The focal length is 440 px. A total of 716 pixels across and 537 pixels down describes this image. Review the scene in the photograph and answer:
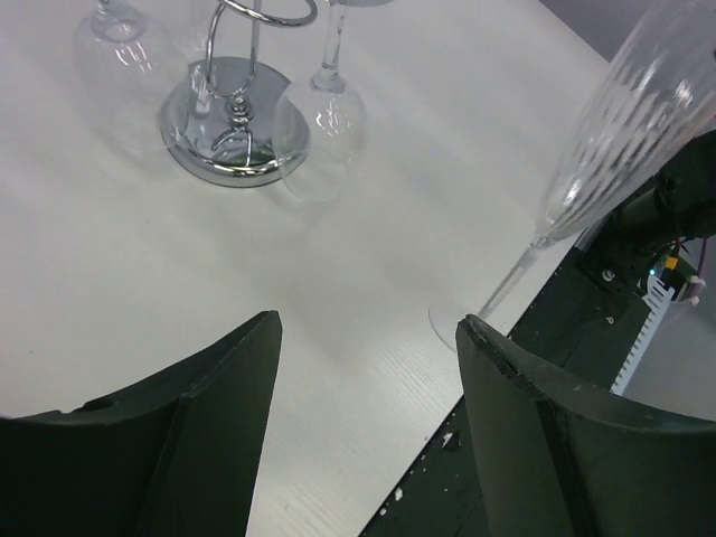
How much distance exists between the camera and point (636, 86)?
0.190 metres

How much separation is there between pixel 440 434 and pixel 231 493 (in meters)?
0.317

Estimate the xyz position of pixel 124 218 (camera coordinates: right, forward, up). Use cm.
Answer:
(-21.0, 38.1, 4.4)

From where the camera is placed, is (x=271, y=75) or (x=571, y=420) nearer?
(x=571, y=420)

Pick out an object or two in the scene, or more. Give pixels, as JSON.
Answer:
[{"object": "glass", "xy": [621, 134]}]

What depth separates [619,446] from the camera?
0.052 meters

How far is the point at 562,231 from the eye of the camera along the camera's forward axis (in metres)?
0.230

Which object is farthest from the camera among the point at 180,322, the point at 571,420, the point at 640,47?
the point at 180,322

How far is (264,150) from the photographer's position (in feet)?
1.390

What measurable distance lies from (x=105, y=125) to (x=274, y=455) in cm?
33.6

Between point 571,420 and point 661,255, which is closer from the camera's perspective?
point 571,420

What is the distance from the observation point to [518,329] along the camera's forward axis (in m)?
0.446

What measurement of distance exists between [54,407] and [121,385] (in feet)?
0.151

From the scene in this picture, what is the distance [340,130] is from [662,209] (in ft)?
1.197

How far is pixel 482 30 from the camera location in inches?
23.40

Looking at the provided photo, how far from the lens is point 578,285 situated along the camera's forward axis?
48.3 centimetres

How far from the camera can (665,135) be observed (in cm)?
18.9

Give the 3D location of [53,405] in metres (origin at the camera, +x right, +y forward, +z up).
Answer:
(-0.230, 0.320, -0.101)
